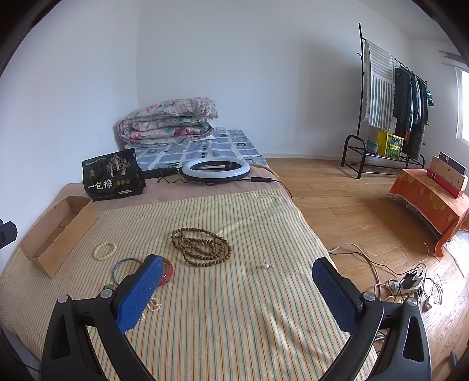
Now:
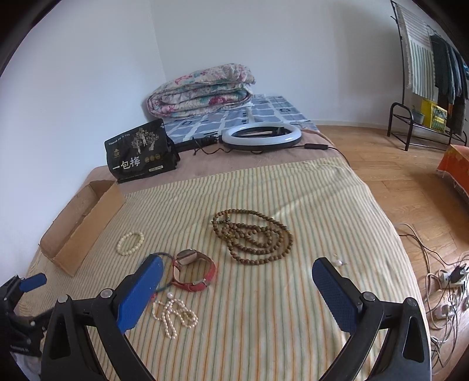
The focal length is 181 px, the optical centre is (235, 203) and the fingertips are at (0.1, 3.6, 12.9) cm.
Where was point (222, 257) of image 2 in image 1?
[178, 261]
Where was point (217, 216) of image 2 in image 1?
[175, 232]
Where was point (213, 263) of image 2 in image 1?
[171, 265]
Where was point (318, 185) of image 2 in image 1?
[256, 210]
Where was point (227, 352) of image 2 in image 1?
[183, 329]
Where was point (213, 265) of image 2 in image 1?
[171, 267]
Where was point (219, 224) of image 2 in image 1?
[176, 238]
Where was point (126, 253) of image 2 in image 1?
[101, 258]
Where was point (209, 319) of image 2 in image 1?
[169, 305]
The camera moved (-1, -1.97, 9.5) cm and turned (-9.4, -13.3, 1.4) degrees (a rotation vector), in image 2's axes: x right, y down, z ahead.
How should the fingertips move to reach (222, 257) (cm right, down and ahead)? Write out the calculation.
In image 1: (178, 261)
Lens distortion: too large to triangulate
Depth ≈ 25.0 cm
Right of the camera ≈ -1.9 cm
Down from the camera ≈ 7.7 cm
From the fingertips = (right, down, depth) − fingertips = (-1.9, 7.7, 25.0) − (0.1, 3.6, 12.9) = (-2.0, 4.1, 12.1) cm
Between the fingers? no
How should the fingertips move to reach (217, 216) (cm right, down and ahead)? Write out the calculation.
In image 1: (175, 232)
Lens distortion: too large to triangulate
Depth ≈ 30.2 cm
Right of the camera = (x − centre x) × depth ÷ focal length = (217 − 235) × 30.2 ÷ 181 = -3.0 cm
Down from the camera = (y − centre y) × depth ÷ focal length = (216 − 203) × 30.2 ÷ 181 = 2.2 cm
From the fingertips = (right, down, depth) − fingertips = (-3.0, 2.2, 30.2) − (0.1, 3.6, 12.9) = (-3.1, -1.4, 17.3) cm
Between the fingers? no
